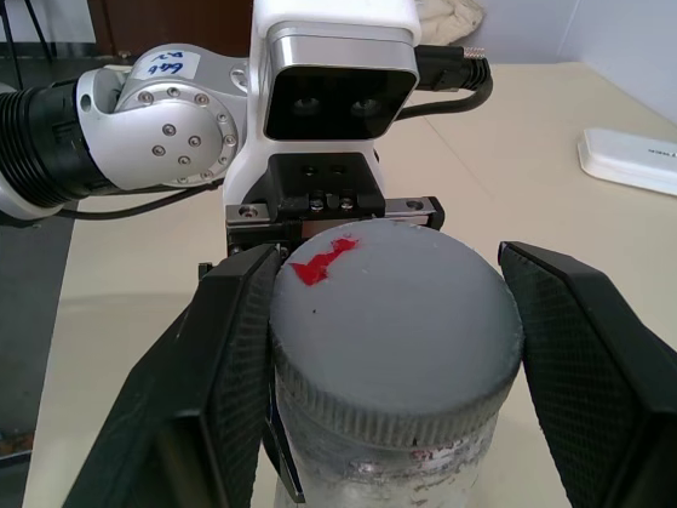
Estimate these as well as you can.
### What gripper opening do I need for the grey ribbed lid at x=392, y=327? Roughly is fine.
Somewhere near 5cm.

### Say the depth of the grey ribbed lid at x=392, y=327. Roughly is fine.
Roughly 9cm.

